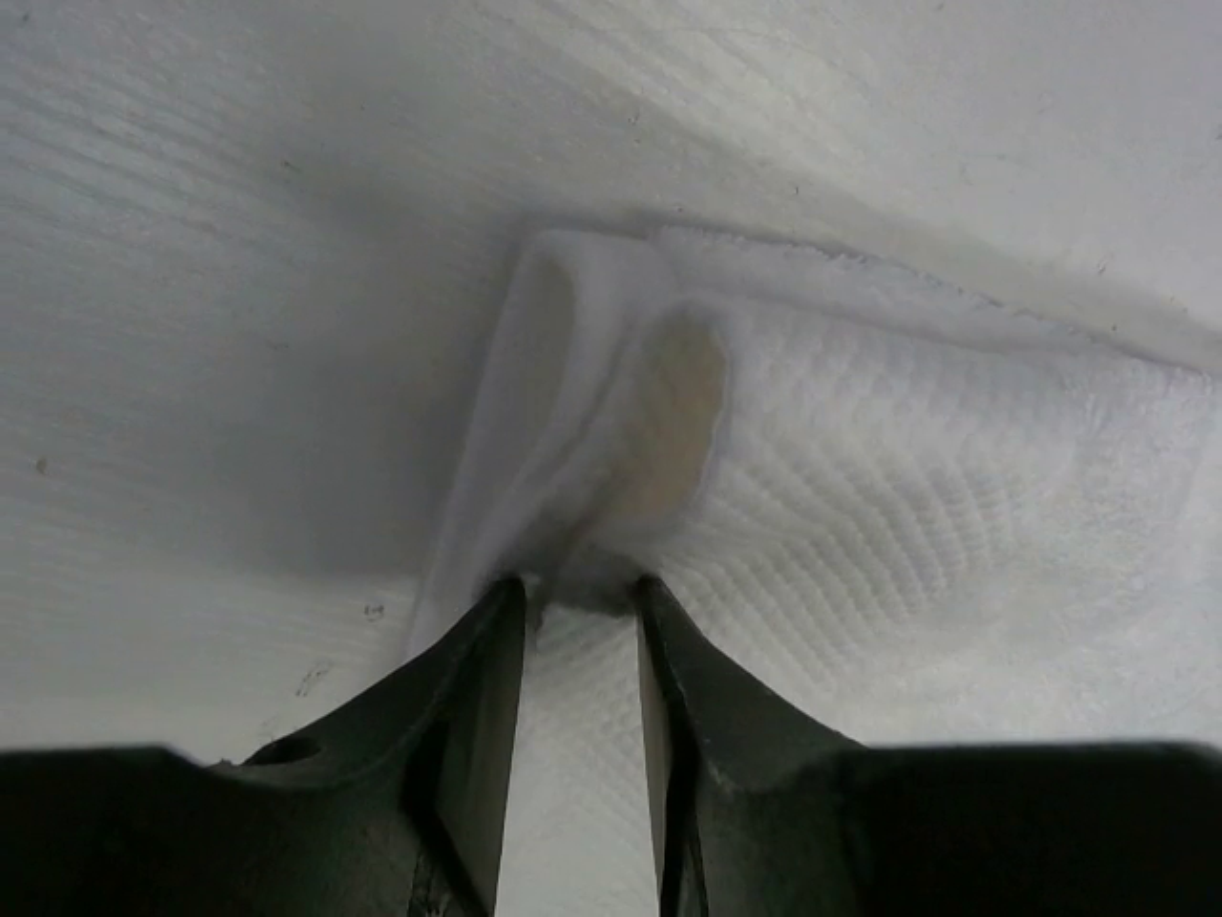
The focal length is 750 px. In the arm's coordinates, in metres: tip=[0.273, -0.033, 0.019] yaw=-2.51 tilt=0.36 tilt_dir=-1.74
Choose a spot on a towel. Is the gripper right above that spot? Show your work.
Towel: at (936, 507)
Going straight down, the gripper lands at: (577, 572)
Error right in the picture ≈ 0.078 m
Error up in the picture ≈ 0.006 m
Picture right, in the arm's axes = (cos(yaw), sin(yaw)) = (cos(-2.51), sin(-2.51)) = (-0.807, -0.590)
Picture up, in the arm's axes = (-sin(yaw), cos(yaw)) = (0.590, -0.807)
Move = error right × picture right + error up × picture up = 0.078 × (-0.807, -0.590) + 0.006 × (0.590, -0.807) = (-0.059, -0.051) m
Goal = tip + move = (0.273, -0.033) + (-0.059, -0.051) = (0.214, -0.084) m
Length of the move = √((-0.059)² + (-0.051)²) = 0.078 m
Lined up (within 0.02 m)? 0.078 ≥ 0.02, so no
